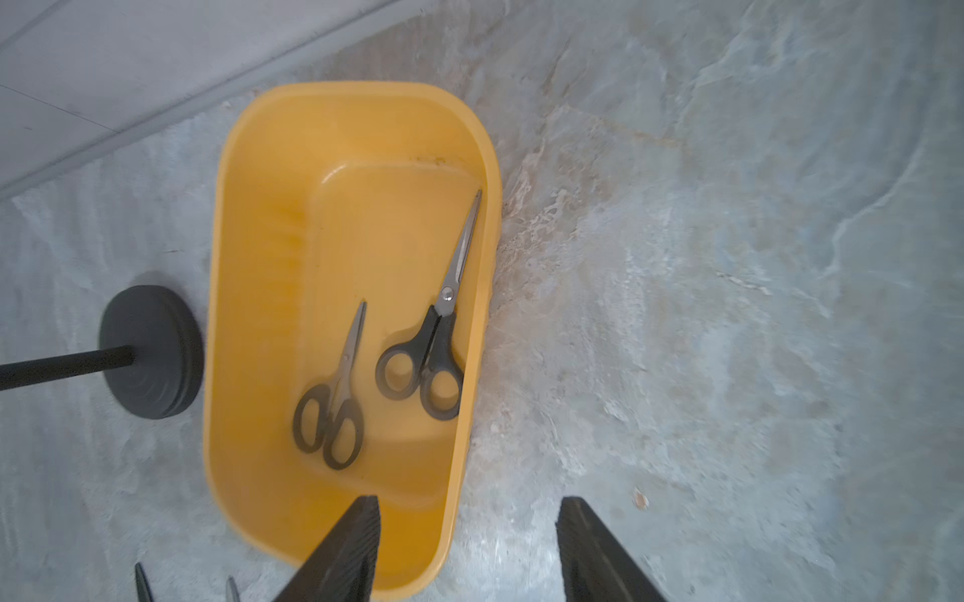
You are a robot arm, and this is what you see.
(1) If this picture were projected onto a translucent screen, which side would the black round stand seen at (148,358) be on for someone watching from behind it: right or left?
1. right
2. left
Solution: 1. right
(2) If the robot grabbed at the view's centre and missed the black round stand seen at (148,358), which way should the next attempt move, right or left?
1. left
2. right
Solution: 1. left
